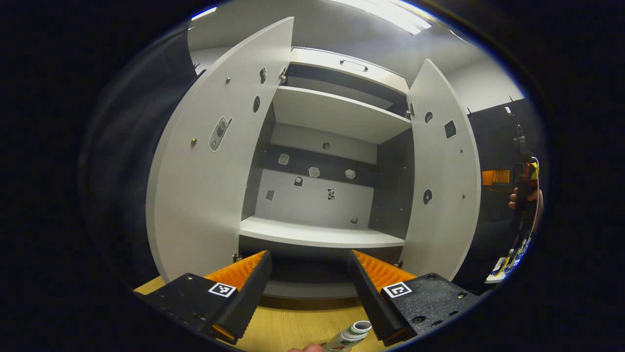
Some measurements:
* **the cabinet at (336, 122) distance from lens:** 57 centimetres
